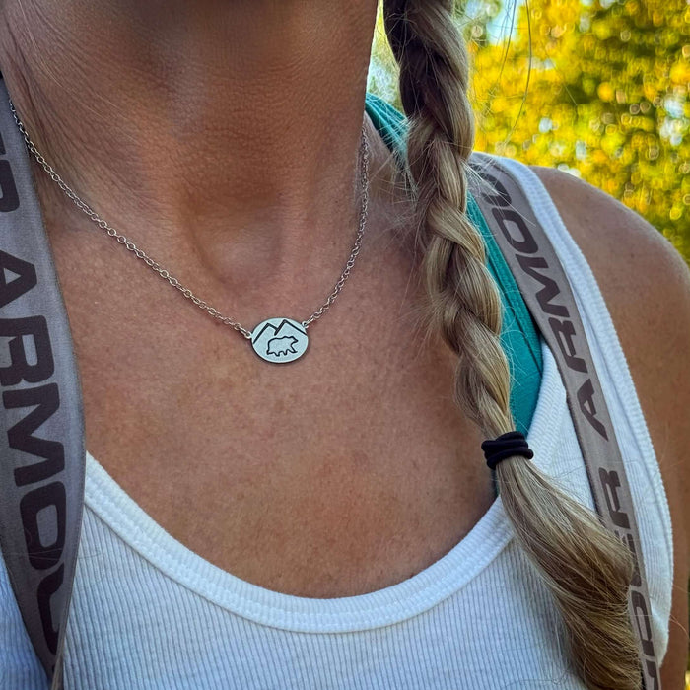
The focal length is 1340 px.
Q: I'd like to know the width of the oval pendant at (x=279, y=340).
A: 1.8cm
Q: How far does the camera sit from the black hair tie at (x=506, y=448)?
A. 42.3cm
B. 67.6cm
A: A
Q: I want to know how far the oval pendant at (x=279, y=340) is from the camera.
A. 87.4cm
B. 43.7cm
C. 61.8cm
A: B
